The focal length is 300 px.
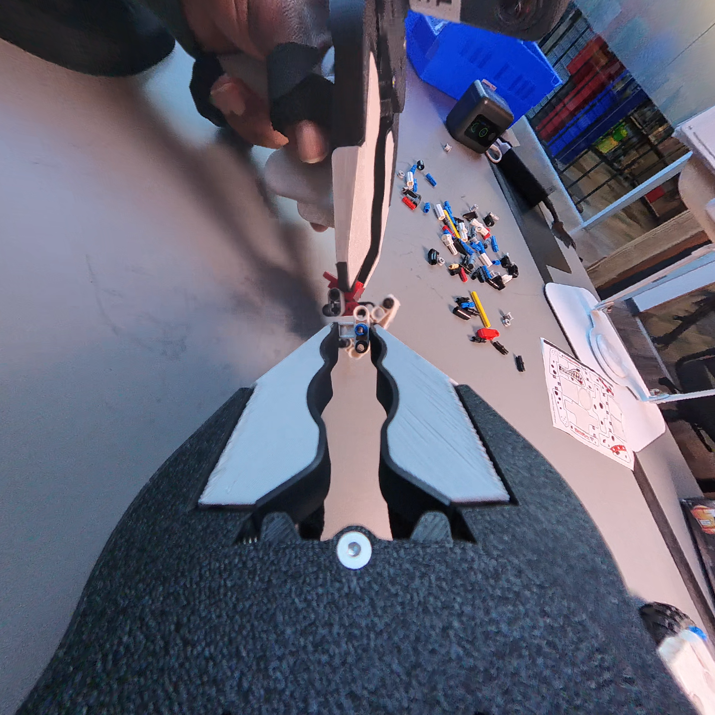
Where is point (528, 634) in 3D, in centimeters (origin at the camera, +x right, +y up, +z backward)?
(2.4, -3.9, -4.3)

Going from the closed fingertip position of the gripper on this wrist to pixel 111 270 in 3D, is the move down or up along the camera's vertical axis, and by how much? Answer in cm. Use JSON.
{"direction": "up", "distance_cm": 2.7}

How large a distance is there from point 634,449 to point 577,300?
0.210 m

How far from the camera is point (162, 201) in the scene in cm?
17.2

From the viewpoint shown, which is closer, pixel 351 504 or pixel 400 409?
pixel 400 409

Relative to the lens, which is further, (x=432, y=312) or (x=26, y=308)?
(x=432, y=312)

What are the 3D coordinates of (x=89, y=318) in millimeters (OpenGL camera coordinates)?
(-118, 17, -133)

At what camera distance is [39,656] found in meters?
0.092

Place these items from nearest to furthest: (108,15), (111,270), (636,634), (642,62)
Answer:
(636,634) → (111,270) → (108,15) → (642,62)

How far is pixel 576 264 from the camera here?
1.680 ft

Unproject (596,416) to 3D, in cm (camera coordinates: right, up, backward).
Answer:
(26.0, -6.4, -32.6)

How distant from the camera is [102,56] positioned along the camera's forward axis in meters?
0.179

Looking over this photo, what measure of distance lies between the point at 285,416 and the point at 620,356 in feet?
1.669

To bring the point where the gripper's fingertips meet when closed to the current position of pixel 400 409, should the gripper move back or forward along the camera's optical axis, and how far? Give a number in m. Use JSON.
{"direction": "back", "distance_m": 0.066}

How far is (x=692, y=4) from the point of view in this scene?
2.751m

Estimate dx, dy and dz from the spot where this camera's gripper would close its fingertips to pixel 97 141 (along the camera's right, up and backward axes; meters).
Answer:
(-0.144, 0.105, -0.014)

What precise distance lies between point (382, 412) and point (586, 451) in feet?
0.790

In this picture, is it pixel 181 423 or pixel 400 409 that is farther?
pixel 181 423

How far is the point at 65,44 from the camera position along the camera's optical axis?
0.169 m

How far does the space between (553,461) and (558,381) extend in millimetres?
95

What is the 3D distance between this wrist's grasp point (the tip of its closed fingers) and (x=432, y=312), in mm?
126

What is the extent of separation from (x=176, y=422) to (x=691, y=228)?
2.760 m

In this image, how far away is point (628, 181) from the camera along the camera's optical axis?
391.4 cm

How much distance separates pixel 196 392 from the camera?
0.467ft

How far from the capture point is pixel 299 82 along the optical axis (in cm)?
13.4

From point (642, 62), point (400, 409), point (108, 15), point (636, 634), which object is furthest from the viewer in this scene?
point (642, 62)

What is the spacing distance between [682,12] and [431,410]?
519.8 centimetres
